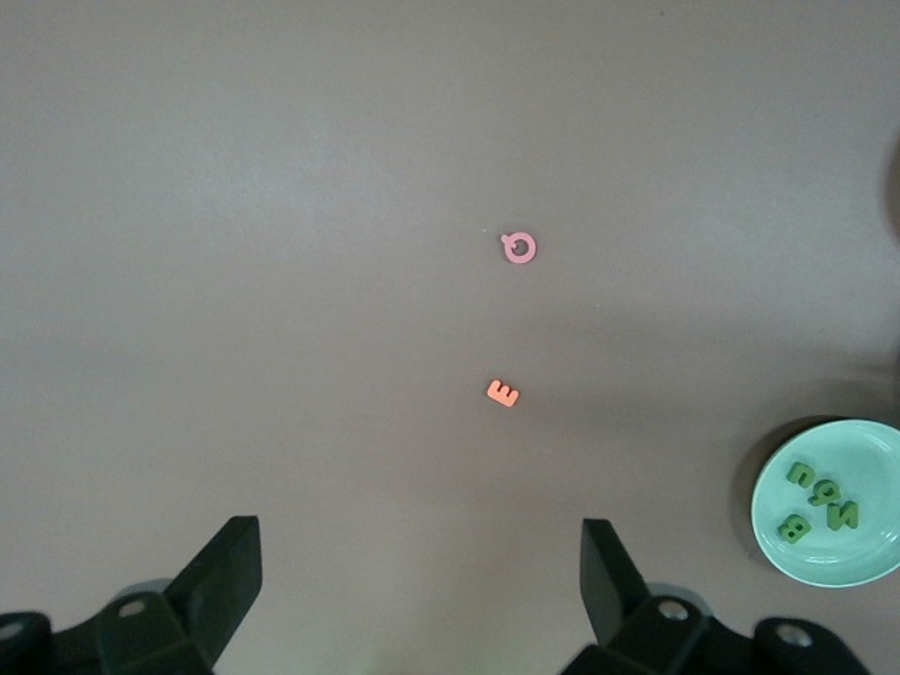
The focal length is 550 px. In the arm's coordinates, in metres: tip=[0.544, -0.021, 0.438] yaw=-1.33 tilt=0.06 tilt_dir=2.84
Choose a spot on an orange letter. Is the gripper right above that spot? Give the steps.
Orange letter: at (502, 393)
Where the gripper would land: (457, 344)
Error right in the picture ≈ 0.050 m
Error up in the picture ≈ -0.053 m
Picture right, in the arm's axes = (cos(yaw), sin(yaw)) = (cos(-1.33), sin(-1.33)) = (0.238, -0.971)
Picture up, in the arm's axes = (-sin(yaw), cos(yaw)) = (0.971, 0.238)
Move = error right × picture right + error up × picture up = 0.050 × (0.238, -0.971) + (-0.053) × (0.971, 0.238) = (-0.040, -0.061) m
Goal = tip + move = (0.544, -0.021) + (-0.040, -0.061) = (0.504, -0.082) m
Distance to move = √((-0.040)² + (-0.061)²) = 0.073 m
Lined up (within 0.02 m)? 0.073 ≥ 0.02, so no
